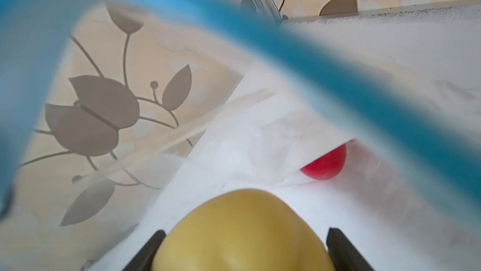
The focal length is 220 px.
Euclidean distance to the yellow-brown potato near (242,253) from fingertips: 35 millimetres.
